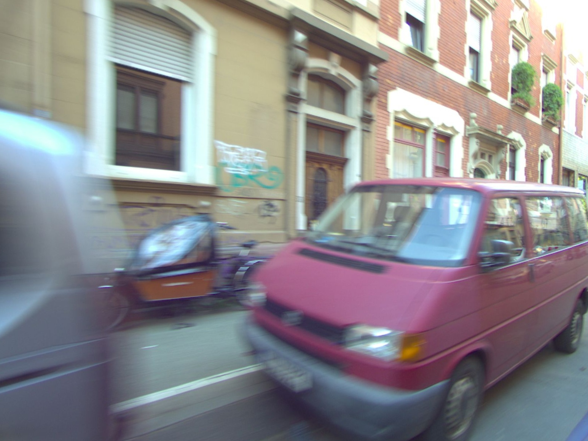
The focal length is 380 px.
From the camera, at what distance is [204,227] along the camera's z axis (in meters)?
4.87

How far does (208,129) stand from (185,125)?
0.35 m

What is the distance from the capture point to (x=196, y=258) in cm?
518

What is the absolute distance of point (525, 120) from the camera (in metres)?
13.2

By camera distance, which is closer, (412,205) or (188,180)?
(412,205)

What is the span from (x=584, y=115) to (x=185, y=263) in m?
21.0

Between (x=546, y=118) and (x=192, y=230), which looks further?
(x=546, y=118)

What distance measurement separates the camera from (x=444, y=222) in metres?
3.95

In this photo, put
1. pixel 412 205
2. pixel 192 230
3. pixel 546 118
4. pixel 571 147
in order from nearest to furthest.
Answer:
pixel 412 205 → pixel 192 230 → pixel 546 118 → pixel 571 147

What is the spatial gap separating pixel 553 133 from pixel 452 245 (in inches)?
628

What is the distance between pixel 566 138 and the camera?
1588 centimetres

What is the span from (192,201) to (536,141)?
13783 mm

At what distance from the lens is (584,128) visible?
18.2m

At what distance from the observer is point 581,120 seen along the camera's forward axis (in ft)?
58.6

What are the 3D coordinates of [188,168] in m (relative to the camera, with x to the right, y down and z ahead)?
(-1.56, -0.74, 5.62)

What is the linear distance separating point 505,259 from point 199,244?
3.62 m

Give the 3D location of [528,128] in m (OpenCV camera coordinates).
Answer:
(8.46, -3.20, 13.47)

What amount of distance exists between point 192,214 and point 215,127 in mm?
1319

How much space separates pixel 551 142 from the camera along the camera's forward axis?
1508cm

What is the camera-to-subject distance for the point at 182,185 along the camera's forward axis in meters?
5.18

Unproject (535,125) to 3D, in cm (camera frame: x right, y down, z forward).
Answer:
(906, -344, 1400)

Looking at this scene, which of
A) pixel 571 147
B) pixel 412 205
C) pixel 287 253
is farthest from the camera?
pixel 571 147
